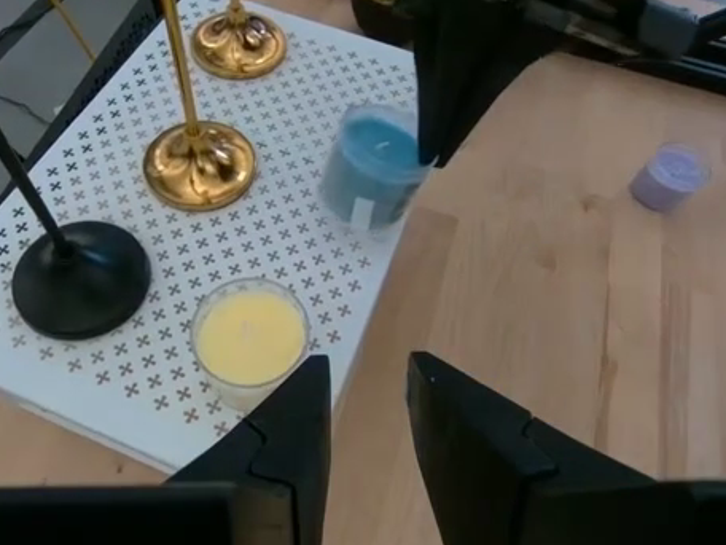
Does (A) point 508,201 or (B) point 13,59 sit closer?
(A) point 508,201

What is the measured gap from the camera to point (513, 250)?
18.87 inches

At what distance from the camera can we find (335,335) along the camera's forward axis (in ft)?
0.872

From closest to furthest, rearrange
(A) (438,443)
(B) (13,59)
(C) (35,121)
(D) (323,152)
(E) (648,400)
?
(A) (438,443), (D) (323,152), (E) (648,400), (C) (35,121), (B) (13,59)

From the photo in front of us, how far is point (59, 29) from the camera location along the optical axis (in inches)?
68.76

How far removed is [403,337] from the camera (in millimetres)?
422

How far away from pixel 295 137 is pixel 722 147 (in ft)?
1.633

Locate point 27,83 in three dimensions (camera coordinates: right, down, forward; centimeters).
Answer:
(-110.6, -62.4, 160.4)

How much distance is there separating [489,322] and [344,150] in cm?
24.0

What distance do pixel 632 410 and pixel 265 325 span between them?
1.093 feet

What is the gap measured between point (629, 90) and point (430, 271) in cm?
35.3

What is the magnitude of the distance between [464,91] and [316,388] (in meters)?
0.194

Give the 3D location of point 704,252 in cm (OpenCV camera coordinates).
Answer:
(31.7, -1.8, 50.9)

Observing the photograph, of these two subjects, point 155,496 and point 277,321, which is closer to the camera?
point 155,496

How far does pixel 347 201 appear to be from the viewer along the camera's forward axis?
271 millimetres

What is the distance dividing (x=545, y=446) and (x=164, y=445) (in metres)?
0.204

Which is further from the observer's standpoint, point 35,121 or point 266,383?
point 35,121

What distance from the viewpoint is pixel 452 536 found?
8.2cm

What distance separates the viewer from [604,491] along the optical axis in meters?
0.046

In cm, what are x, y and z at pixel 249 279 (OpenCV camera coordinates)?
(-5.3, 0.3, 23.7)

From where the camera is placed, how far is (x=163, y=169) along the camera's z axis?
28.9 cm

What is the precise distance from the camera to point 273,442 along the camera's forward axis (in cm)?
6.6

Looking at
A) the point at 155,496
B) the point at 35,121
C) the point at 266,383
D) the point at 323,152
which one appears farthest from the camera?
the point at 35,121
